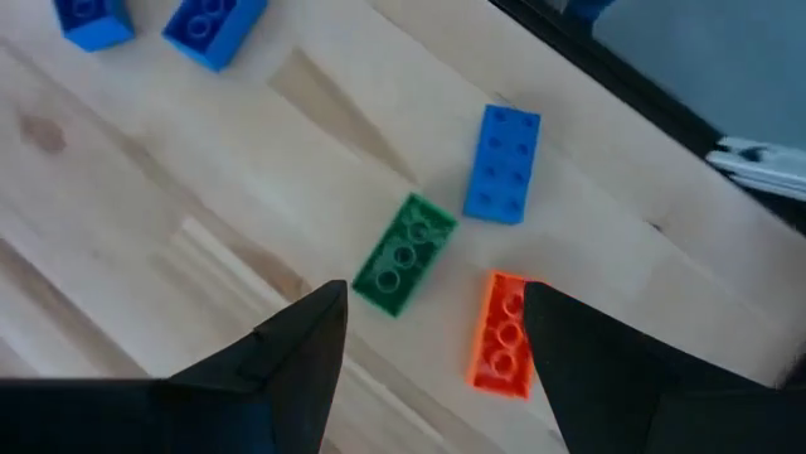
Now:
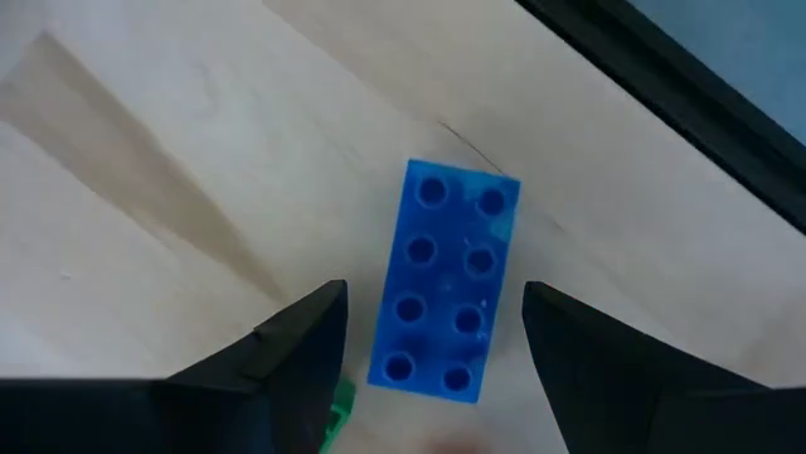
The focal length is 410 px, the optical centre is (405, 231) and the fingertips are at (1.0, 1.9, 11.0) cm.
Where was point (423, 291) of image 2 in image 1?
[496, 163]
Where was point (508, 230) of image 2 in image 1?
[535, 136]
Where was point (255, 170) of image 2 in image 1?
[402, 116]
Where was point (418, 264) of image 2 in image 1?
[493, 150]
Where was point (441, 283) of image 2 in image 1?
[504, 159]
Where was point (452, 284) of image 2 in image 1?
[510, 160]
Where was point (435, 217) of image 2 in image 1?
[500, 128]
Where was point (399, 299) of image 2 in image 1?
[484, 167]
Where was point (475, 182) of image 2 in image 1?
[518, 115]
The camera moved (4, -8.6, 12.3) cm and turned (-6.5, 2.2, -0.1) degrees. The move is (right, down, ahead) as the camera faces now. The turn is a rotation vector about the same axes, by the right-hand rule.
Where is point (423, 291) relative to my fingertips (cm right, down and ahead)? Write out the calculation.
Same point in image 1: (496, 163)
Lens distortion: small
With the camera's turn undone = (496, 163) rotated by (6.5, -2.2, 0.1) degrees = (482, 115)
Parallax in y = 115 - 291 = -176 px
Pixels from centre = 115 - 231 = -116 px
Depth = (focal length * move down - pixels from centre * move ahead) / parallax = (410 * (-8.6) - (-116) * 12.3) / (-176) = (-3526 - (-1426.8)) / (-176) = -2099.2 / (-176) = 11.9 cm
Right of the camera = (x - centre x) * depth / focal length = (423 - 405) * 11.9 / 410 = 0.5 cm
Down from the camera = (y - centre y) * depth / focal length = (291 - 231) * 11.9 / 410 = 1.7 cm
From the fingertips = (right, down, depth) - fingertips = (0.5, 1.7, 11.9) - (1.0, 1.9, 11.0) = (-0.5, -0.2, 0.9) cm
Between the fingers? maybe
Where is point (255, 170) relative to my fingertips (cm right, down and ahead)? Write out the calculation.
Same point in image 1: (402, 116)
Lens distortion: small
With the camera's turn undone = (402, 116) rotated by (6.5, -2.2, 0.1) degrees = (386, 64)
Parallax in x = 386 - 255 = 131 px
Pixels from centre = 386 - 405 = -19 px
Depth = (focal length * move right - pixels from centre * move ahead) / parallax = (410 * 4 - (-19) * 12.3) / 131 = (1640 - (-233.7)) / 131 = 1873.7 / 131 = 14.3 cm
Right of the camera = (x - centre x) * depth / focal length = (255 - 405) * 14.3 / 410 = -5.2 cm
Down from the camera = (y - centre y) * depth / focal length = (170 - 231) * 14.3 / 410 = -2.1 cm
From the fingertips = (right, down, depth) - fingertips = (-5.2, -2.1, 14.3) - (1.0, 1.9, 11.0) = (-6.2, -4.0, 3.3) cm
Between the fingers? no
